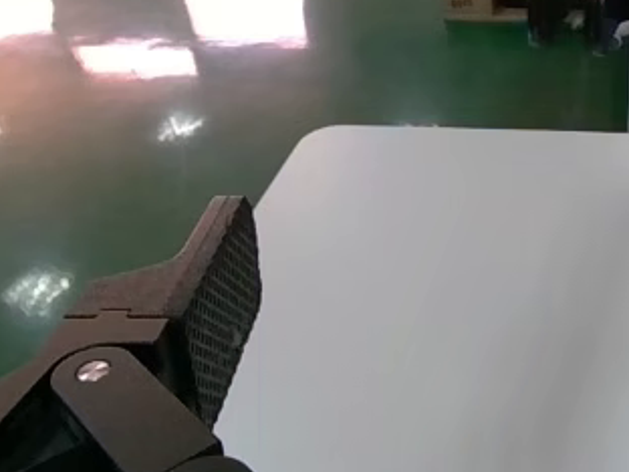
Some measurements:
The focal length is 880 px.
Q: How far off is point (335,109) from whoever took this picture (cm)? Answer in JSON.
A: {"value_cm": 251.5}
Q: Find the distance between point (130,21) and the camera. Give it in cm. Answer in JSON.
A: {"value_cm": 309.8}
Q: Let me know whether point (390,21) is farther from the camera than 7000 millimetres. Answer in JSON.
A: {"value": false}
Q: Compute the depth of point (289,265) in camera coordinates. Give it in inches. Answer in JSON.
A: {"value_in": 33.8}
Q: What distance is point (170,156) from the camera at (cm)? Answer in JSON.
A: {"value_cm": 240.7}
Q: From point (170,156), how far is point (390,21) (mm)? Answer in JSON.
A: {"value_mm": 979}
